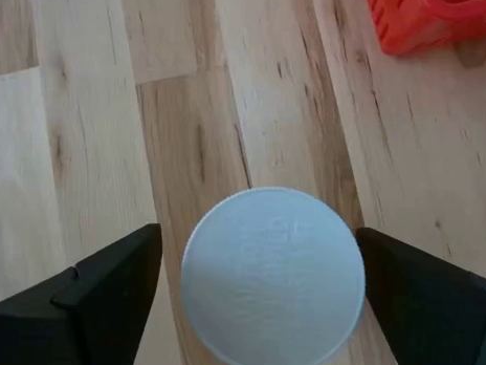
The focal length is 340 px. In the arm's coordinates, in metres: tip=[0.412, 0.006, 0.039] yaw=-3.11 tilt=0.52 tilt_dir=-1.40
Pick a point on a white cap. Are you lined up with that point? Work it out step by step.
White cap: pixel (273, 276)
Spot straight below the gripper: (264, 244)
Gap right in the image ≈ 0.003 m
Gap up in the image ≈ -0.007 m
Image right, in the arm's axes = (cos(yaw), sin(yaw)) = (cos(-3.11), sin(-3.11)) = (-1.000, -0.032)
Image up, in the arm's axes = (-sin(yaw), cos(yaw)) = (0.032, -1.000)
Move = gap right * image right + gap up * image up = 0.003 * (-1.000, -0.032) + (-0.007) * (0.032, -1.000) = (-0.003, 0.007) m
Goal = tip + move = (0.412, 0.006) + (-0.003, 0.007) = (0.409, 0.013) m
Length of the move = sqrt((-0.003)^2 + 0.007^2) = 0.008 m
Lined up (within 0.02 m)? 0.008 < 0.02, so yes
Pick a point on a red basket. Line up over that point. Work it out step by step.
Red basket: pixel (422, 20)
Spot straight below the gripper: (264, 244)
Gap right in the image ≈ 0.055 m
Gap up in the image ≈ 0.075 m
Image right, in the arm's axes = (cos(yaw), sin(yaw)) = (cos(-3.11), sin(-3.11)) = (-1.000, -0.032)
Image up, in the arm's axes = (-sin(yaw), cos(yaw)) = (0.032, -1.000)
Move = gap right * image right + gap up * image up = 0.055 * (-1.000, -0.032) + 0.075 * (0.032, -1.000) = (-0.053, -0.077) m
Goal = tip + move = (0.412, 0.006) + (-0.053, -0.077) = (0.359, -0.071) m
Length of the move = sqrt((-0.053)^2 + (-0.077)^2) = 0.093 m
Lined up before moving (within 0.02 m)? 0.093 >= 0.02, so no
